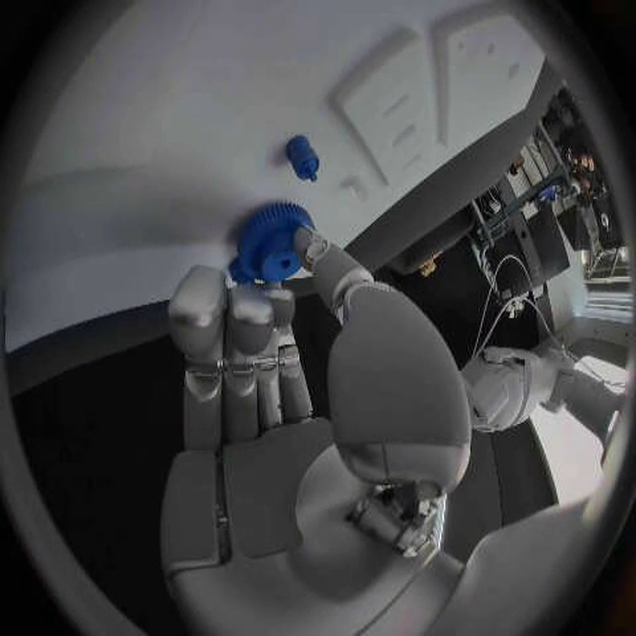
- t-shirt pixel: not in view
- the point at (204, 216) or the point at (326, 190) farther away: the point at (326, 190)
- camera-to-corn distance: not in view
- measured depth of the point at (160, 217): 6.7 centimeters
- the small blue peg z distance from camera: 7.4 centimeters
